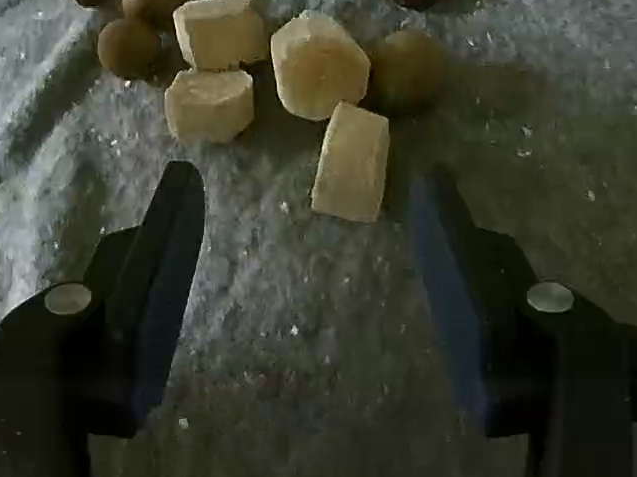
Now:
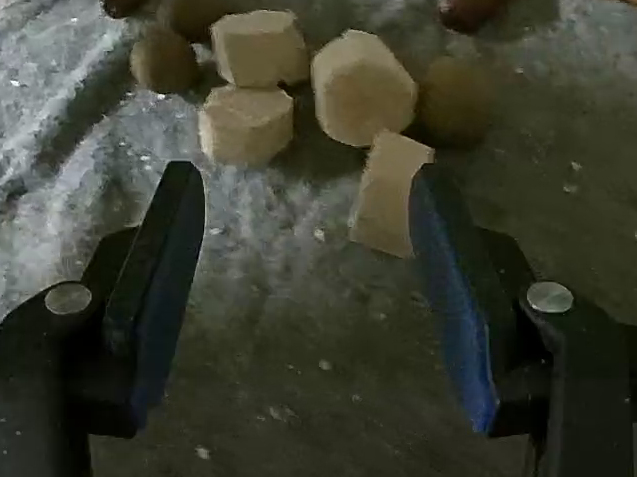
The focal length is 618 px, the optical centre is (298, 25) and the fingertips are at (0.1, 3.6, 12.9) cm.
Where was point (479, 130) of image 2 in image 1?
[431, 99]
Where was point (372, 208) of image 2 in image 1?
[332, 178]
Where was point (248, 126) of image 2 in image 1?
[211, 106]
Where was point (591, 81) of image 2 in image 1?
[540, 50]
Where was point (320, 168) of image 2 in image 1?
[282, 143]
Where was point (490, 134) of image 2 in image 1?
[442, 102]
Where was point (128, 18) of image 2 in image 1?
[94, 9]
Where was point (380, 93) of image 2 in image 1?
[336, 68]
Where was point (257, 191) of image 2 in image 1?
[223, 168]
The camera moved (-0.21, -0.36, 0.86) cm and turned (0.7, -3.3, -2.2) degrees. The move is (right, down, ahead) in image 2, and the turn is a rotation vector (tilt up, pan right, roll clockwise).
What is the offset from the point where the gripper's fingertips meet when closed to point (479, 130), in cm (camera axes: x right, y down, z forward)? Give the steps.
Same point in image 1: (431, 99)
Lens distortion: too large to triangulate
Depth by eye ≈ 16.3 cm
Right of the camera ≈ 5.0 cm
Down from the camera ≈ 2.9 cm
Offset = (right, down, depth) − fingertips = (5.0, 2.9, 16.3) − (0.1, 3.6, 12.9) = (4.9, -0.7, 3.4) cm
Would closing now pinch that exact spot? no
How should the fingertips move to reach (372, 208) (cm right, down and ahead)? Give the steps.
Same point in image 1: (332, 178)
Lens distortion: too large to triangulate
Depth by eye ≈ 14.6 cm
Right of the camera ≈ 1.8 cm
Down from the camera ≈ 4.5 cm
Offset = (right, down, depth) − fingertips = (1.8, 4.5, 14.6) − (0.1, 3.6, 12.9) = (1.7, 0.9, 1.7) cm
Would closing now pinch that exact spot? maybe
